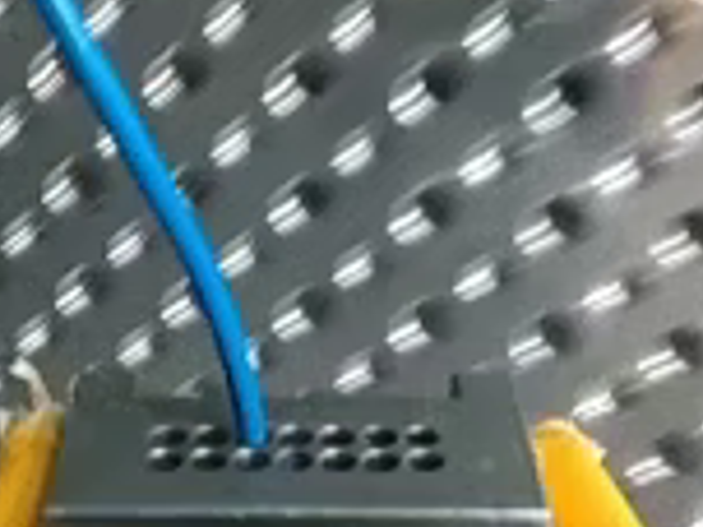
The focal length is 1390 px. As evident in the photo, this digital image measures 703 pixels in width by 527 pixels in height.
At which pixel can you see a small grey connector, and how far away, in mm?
[293,473], 124 mm

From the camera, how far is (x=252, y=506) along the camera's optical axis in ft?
0.394

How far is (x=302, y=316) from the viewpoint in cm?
23.5

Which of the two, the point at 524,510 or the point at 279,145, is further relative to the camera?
the point at 279,145

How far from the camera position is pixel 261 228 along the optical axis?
22.7 centimetres

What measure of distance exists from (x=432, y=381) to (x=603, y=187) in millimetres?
46

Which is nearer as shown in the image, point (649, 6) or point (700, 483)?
point (649, 6)

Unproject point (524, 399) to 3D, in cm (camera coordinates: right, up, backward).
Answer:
(2.9, -2.3, -23.2)

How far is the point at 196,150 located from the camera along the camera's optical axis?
0.222 meters

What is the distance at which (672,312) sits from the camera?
0.714 feet

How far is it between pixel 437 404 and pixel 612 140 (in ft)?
0.277

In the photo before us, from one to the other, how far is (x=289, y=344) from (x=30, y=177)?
0.171ft

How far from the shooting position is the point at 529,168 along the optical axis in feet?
0.694

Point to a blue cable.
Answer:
(76, 39)

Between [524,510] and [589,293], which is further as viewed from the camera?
[589,293]

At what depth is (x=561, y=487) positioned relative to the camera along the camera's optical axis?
132 mm

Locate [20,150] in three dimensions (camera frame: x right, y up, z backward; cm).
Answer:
(-5.5, 1.9, -23.0)

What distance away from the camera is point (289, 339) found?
0.236 m

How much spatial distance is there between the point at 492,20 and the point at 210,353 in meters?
0.079
